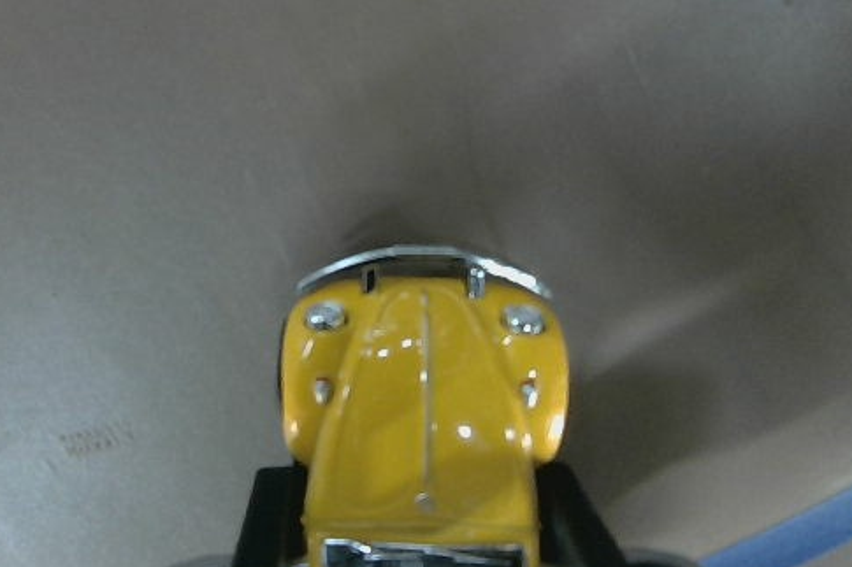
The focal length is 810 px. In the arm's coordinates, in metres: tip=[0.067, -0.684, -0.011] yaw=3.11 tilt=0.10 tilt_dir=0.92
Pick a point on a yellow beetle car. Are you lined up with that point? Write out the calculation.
Yellow beetle car: pixel (424, 353)
Where the gripper would land: (411, 515)
Gap right in the image ≈ 0.002 m
Gap up in the image ≈ 0.040 m
Image right, in the arm's axes = (cos(yaw), sin(yaw)) = (cos(3.11), sin(3.11)) = (-1.000, 0.032)
Image up, in the arm's axes = (-sin(yaw), cos(yaw)) = (-0.032, -1.000)
Move = gap right × image right + gap up × image up = 0.002 × (-1.000, 0.032) + 0.040 × (-0.032, -1.000) = (-0.003, -0.040) m
Target = tip + move = (0.067, -0.684) + (-0.003, -0.040) = (0.064, -0.724) m
Length of the move = √((-0.003)² + (-0.040)²) = 0.040 m
Lined up (within 0.02 m)? 0.040 ≥ 0.02, so no
